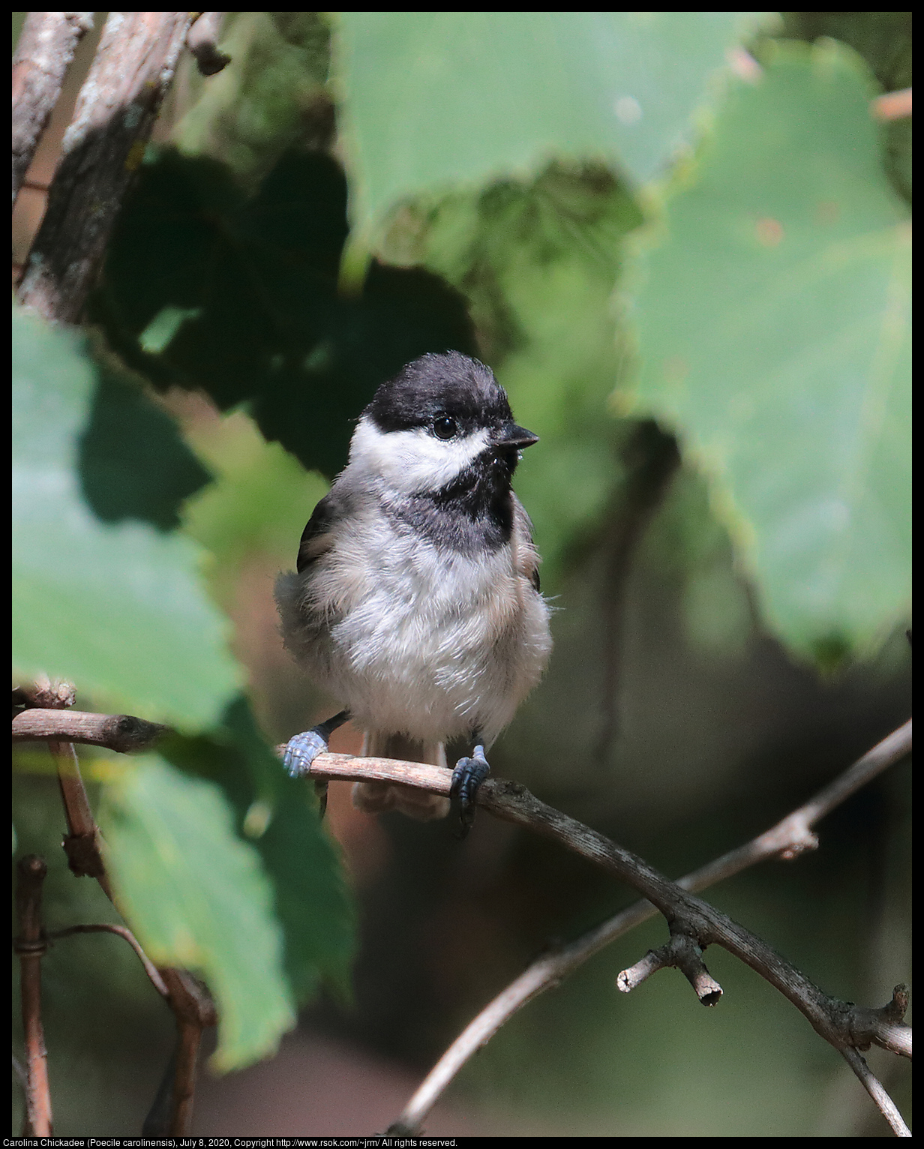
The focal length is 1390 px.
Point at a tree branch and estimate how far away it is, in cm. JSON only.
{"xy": [664, 895], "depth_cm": 21.5}
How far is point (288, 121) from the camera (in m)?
0.269
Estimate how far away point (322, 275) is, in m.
0.257
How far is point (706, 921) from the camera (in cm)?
21.3
